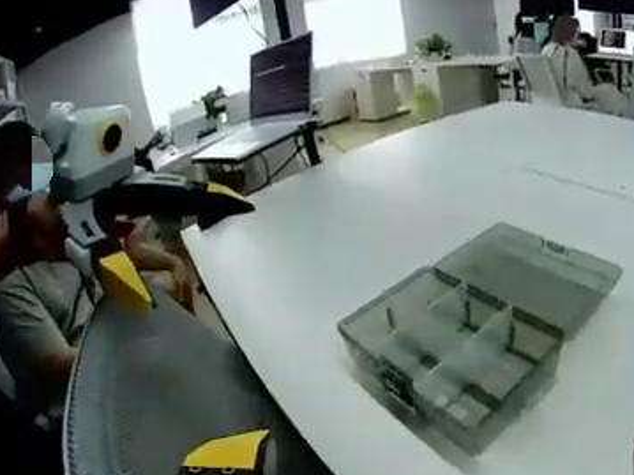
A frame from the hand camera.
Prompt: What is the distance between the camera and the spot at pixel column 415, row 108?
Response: Roughly 438.0cm

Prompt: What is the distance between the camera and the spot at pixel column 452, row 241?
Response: Roughly 48.0cm

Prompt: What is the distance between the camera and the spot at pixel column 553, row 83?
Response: Roughly 173.1cm

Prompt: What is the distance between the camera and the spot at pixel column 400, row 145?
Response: Roughly 95.0cm

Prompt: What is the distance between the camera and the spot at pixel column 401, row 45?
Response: Roughly 502.3cm

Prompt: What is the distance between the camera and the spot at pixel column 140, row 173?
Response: Roughly 32.3cm

